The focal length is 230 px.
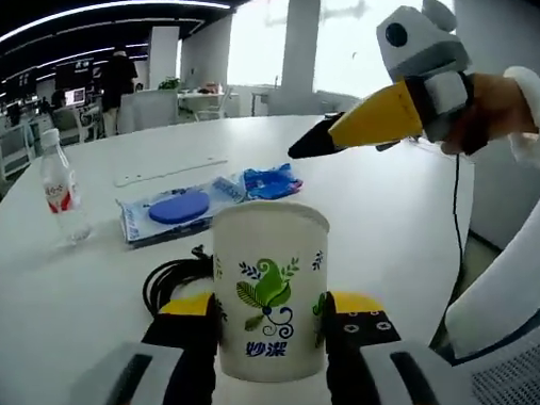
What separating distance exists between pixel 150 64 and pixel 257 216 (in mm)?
6085

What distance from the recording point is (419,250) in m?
0.306

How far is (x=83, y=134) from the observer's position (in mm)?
1915

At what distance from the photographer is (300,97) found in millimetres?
2825

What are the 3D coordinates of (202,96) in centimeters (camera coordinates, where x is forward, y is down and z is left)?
(320.4, -168.9, 108.0)

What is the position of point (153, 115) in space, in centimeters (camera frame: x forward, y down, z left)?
(141.1, -63.3, 85.9)

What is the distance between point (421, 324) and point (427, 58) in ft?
0.887

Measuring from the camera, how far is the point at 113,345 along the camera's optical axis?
0.483ft

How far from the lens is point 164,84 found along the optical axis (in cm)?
306.6

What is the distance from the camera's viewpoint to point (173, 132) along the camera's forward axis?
85.4 cm

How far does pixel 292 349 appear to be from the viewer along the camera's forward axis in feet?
0.267

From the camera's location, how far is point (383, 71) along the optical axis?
1.945m

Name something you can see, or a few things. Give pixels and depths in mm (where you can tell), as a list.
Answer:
- blue packet (274,180): 466 mm
- water bottle (62,191)
- coiled black cable (173,281)
- white paper cup (270,288): 86 mm
- white round table (392,219): 388 mm
- white strip (172,169): 511 mm

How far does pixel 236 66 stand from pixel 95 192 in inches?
174.26

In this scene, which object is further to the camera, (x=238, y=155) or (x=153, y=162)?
(x=238, y=155)

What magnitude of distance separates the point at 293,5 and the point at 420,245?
3.588 metres

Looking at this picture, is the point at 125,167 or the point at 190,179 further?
the point at 125,167

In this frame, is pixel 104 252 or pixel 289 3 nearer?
pixel 104 252
